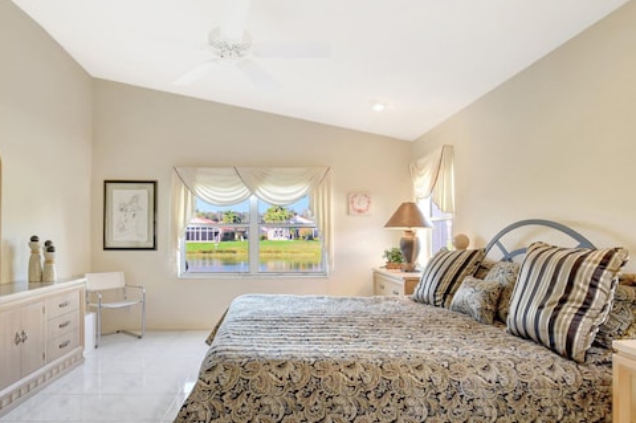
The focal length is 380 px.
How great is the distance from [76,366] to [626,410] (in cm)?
384

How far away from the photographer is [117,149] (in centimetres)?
445

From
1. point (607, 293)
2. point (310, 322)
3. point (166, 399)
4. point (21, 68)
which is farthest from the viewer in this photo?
point (21, 68)

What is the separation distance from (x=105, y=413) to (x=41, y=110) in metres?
2.93

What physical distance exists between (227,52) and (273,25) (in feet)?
1.67

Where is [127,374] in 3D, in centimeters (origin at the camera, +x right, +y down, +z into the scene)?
(-165, 141, 304)

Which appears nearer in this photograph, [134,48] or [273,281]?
[134,48]

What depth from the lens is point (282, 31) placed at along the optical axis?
2902 millimetres

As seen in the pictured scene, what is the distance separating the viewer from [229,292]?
4.51 m

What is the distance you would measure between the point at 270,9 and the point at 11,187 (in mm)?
2664

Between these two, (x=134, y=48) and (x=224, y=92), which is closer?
(x=134, y=48)

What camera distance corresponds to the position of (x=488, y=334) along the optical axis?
1.99 metres

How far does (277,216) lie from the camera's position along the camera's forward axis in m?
4.75

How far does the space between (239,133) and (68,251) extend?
2362mm

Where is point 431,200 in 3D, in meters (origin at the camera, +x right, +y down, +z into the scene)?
(1.30, -0.11, 4.56)

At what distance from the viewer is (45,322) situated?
110 inches

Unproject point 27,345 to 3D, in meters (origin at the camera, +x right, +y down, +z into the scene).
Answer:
(-2.17, 1.00, 2.56)

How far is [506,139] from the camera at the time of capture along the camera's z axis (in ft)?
10.1

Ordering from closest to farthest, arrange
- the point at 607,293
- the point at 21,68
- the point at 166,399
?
1. the point at 607,293
2. the point at 166,399
3. the point at 21,68

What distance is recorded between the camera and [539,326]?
5.99 ft

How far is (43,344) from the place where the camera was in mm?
2742

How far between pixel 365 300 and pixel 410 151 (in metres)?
2.51

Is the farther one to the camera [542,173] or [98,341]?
[98,341]
